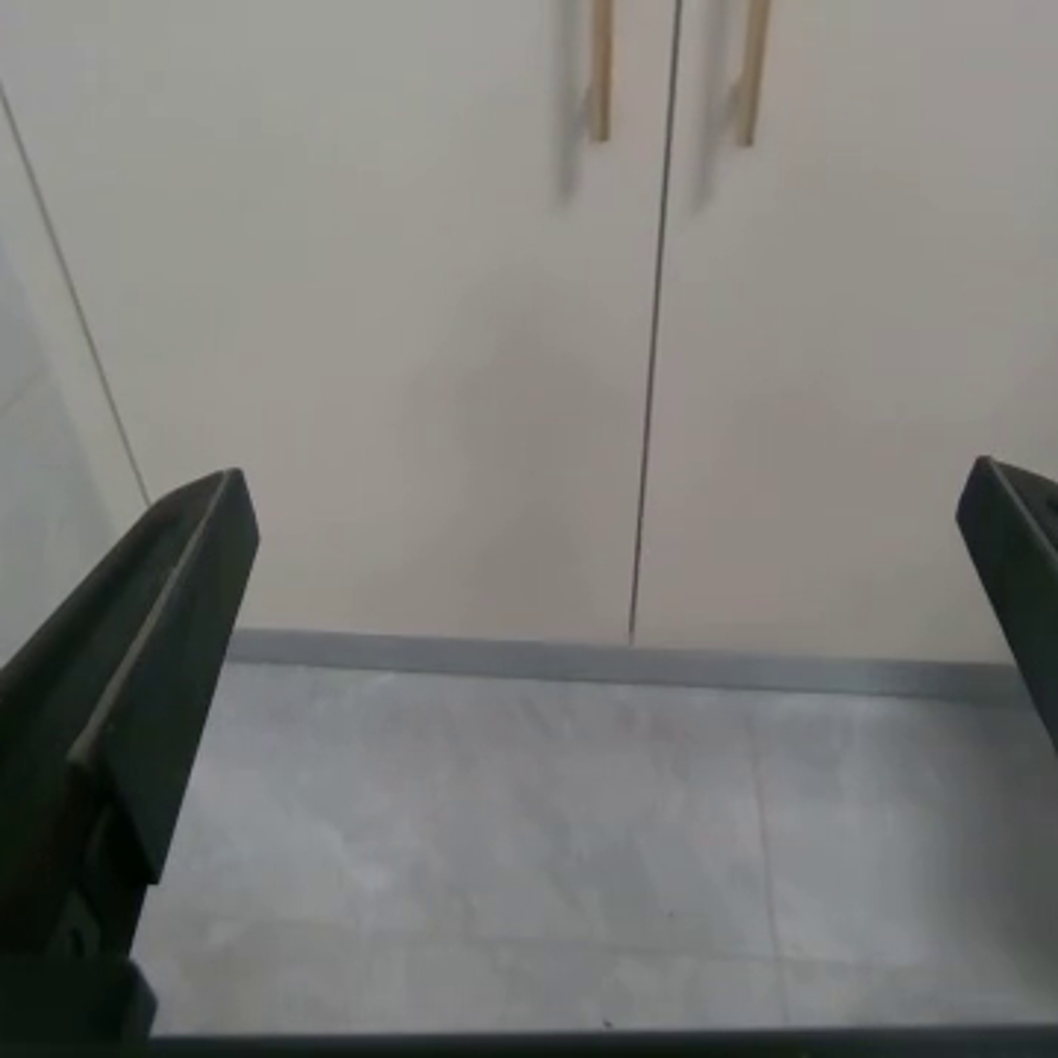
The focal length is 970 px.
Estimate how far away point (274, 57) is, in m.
0.571
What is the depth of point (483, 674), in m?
1.023
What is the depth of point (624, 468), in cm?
76.5
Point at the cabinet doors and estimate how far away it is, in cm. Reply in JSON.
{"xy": [365, 295], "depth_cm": 67.5}
